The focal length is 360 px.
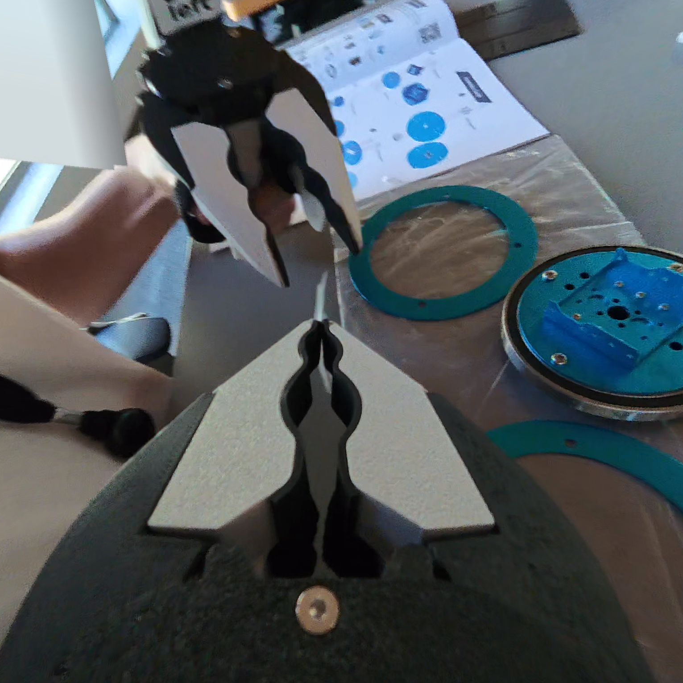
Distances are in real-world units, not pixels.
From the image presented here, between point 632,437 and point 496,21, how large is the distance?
0.459 metres

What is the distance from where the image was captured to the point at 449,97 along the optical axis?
355 millimetres

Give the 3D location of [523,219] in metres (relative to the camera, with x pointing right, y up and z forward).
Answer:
(0.117, 0.078, 0.244)

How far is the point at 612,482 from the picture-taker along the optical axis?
0.152 m

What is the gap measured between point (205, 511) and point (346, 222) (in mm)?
148

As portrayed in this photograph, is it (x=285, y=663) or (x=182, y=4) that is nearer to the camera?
(x=285, y=663)

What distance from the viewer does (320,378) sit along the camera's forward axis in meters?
0.219

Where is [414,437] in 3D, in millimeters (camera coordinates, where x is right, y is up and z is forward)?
(16, -22, 82)

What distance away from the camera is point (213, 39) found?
0.209m

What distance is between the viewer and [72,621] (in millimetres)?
48

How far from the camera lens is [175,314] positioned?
4.875 feet

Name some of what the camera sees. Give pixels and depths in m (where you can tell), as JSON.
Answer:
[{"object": "small clear plastic bag", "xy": [320, 298]}, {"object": "open manual", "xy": [420, 101], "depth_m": 0.364}]

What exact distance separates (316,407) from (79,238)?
256 millimetres

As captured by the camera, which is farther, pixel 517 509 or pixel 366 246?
pixel 366 246

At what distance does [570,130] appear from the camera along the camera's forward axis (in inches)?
11.21

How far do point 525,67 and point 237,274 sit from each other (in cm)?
32.1

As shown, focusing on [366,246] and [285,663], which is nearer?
[285,663]

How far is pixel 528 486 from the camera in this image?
7.2cm
